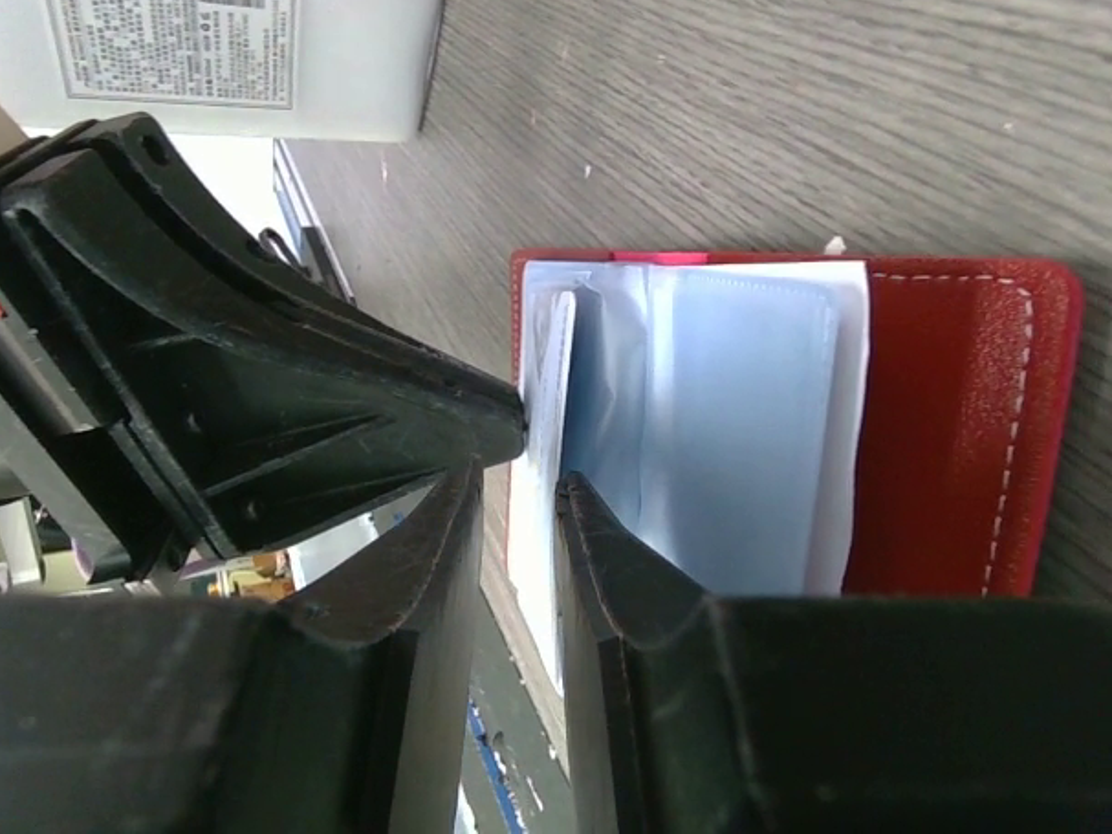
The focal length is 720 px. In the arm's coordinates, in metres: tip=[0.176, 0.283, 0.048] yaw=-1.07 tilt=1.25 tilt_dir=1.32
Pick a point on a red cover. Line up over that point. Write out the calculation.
Red cover: at (975, 338)
Where the gripper would land: (659, 462)
Gap right in the picture ≈ 0.075 m
Gap up in the picture ≈ 0.034 m
Picture right, in the arm's axes = (cos(yaw), sin(yaw)) = (cos(-1.07), sin(-1.07)) = (0.480, -0.877)
Picture up, in the arm's axes = (-sin(yaw), cos(yaw)) = (0.877, 0.480)
Move = gap right × picture right + gap up × picture up = 0.075 × (0.480, -0.877) + 0.034 × (0.877, 0.480) = (0.066, -0.049) m
Goal = tip + move = (0.176, 0.283) + (0.066, -0.049) = (0.242, 0.234) m
Distance to move = √(0.066² + (-0.049)²) = 0.082 m
Already lined up (within 0.02 m)? 0.082 ≥ 0.02, so no
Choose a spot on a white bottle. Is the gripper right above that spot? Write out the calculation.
White bottle: at (222, 44)
Where the gripper would land: (659, 462)
Gap right in the picture ≈ -0.140 m
Gap up in the picture ≈ 0.117 m
Picture right, in the arm's axes = (cos(yaw), sin(yaw)) = (cos(-1.07), sin(-1.07)) = (0.480, -0.877)
Picture up, in the arm's axes = (-sin(yaw), cos(yaw)) = (0.877, 0.480)
Move = gap right × picture right + gap up × picture up = -0.140 × (0.480, -0.877) + 0.117 × (0.877, 0.480) = (0.035, 0.179) m
Goal = tip + move = (0.176, 0.283) + (0.035, 0.179) = (0.211, 0.462) m
Distance to move = √(0.035² + 0.179²) = 0.182 m
Lined up (within 0.02 m)? 0.182 ≥ 0.02, so no
